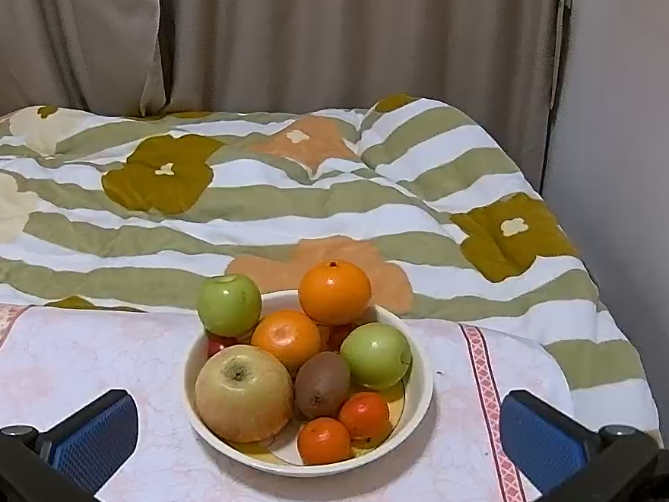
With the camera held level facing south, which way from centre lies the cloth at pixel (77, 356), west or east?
East

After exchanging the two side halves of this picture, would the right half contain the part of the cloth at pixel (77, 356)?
Yes

